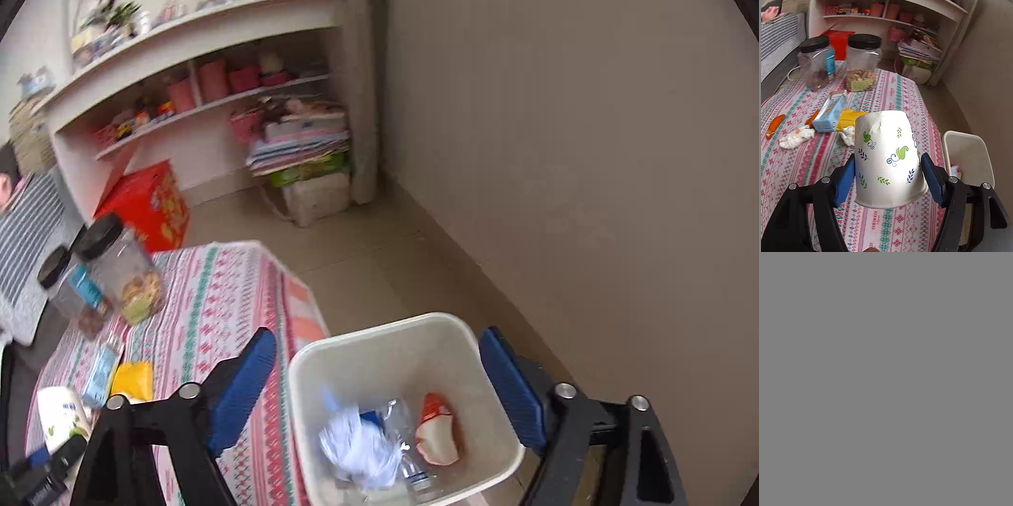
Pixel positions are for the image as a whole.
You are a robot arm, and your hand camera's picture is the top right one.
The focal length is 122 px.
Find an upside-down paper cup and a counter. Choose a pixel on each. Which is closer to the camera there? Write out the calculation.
Upside-down paper cup: at (888, 163), depth ≈ 9.3 cm
Counter: at (793, 168), depth ≈ 19.1 cm
Compare the depths: 9.3 < 19.1
Closer to the camera: upside-down paper cup
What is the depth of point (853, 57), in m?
0.275
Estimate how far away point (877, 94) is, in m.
0.380
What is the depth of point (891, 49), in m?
1.074
